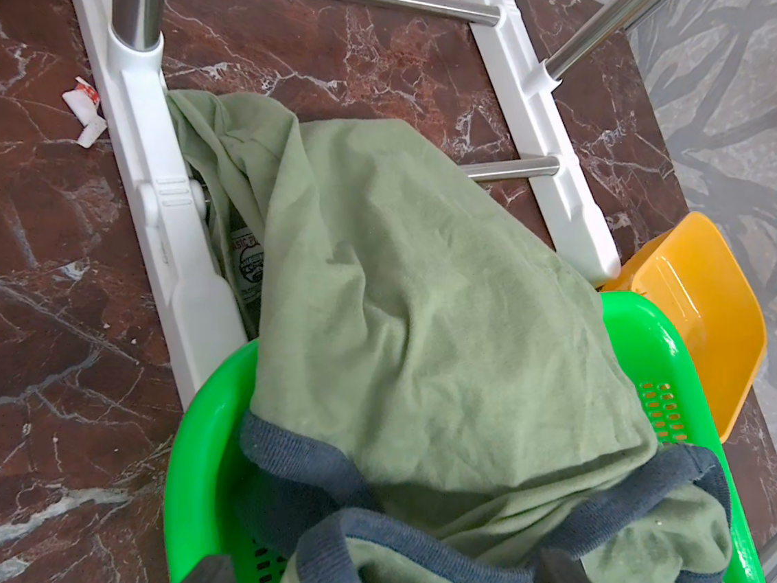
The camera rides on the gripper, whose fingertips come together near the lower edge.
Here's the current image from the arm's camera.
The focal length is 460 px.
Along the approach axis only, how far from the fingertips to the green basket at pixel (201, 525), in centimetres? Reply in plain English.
The approach depth from the fingertips to the green basket is about 5.3 centimeters.
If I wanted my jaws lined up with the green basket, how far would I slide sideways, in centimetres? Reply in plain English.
The lateral move that lines the hand up with the green basket is 6.5 centimeters to the left.
